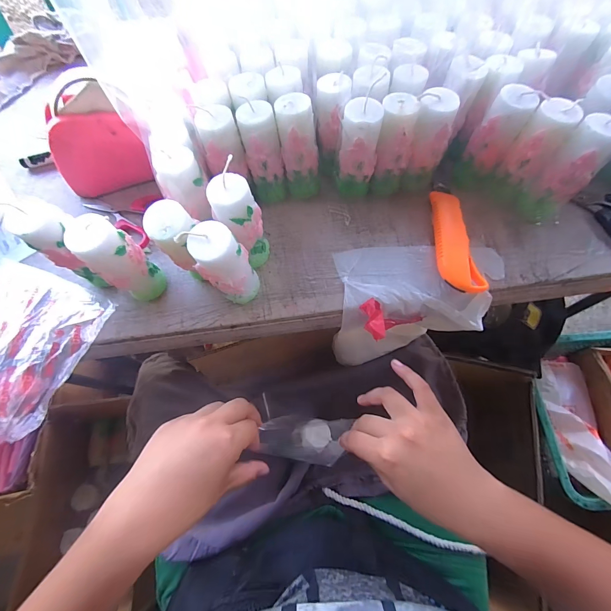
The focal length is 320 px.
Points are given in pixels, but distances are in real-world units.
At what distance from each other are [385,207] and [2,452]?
103.1cm

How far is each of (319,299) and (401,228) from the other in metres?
0.133

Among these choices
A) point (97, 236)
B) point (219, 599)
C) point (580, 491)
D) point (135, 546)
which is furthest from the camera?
point (580, 491)

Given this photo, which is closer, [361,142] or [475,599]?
[361,142]

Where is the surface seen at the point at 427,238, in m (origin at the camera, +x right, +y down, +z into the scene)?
(0.140, -0.077, 0.369)

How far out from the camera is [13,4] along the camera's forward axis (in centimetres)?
49.1

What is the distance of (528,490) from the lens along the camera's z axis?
2.056 ft

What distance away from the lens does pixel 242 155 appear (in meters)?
0.341

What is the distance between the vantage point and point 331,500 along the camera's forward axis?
1.480 feet

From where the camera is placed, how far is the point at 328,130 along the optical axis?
1.141 feet

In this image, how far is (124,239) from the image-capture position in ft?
0.938

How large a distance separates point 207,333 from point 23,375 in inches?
6.75

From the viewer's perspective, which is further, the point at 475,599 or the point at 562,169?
the point at 475,599

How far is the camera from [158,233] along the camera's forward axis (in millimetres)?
264

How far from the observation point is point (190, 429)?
0.839 feet

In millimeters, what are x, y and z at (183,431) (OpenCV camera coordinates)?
(-98, 101, 256)

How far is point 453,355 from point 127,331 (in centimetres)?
67.9

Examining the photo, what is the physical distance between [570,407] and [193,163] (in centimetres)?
95.7

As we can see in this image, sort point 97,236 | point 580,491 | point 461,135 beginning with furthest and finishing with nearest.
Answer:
1. point 580,491
2. point 461,135
3. point 97,236

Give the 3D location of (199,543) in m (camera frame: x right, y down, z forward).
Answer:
(-0.123, 0.277, 0.371)

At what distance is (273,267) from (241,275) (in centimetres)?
7.6

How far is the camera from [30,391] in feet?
0.985
